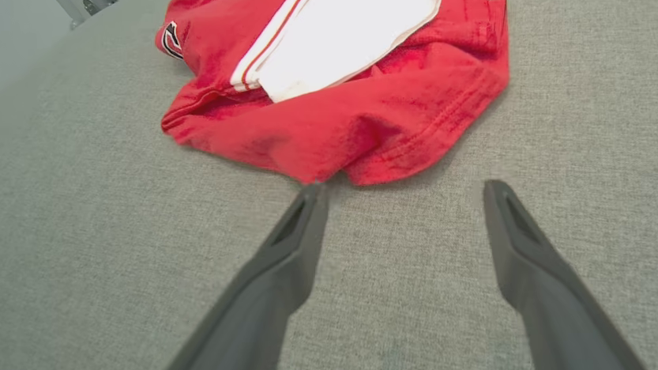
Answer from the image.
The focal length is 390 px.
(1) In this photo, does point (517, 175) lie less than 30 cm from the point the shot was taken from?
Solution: Yes
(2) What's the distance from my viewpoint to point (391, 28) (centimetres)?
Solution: About 25.6 cm from the camera.
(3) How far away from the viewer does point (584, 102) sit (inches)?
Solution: Looks like 8.0 in.
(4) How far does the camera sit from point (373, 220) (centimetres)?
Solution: It's about 20.9 cm away.
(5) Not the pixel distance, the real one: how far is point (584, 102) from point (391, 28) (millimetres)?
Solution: Roughly 131 mm.
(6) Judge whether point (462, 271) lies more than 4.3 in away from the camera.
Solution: Yes
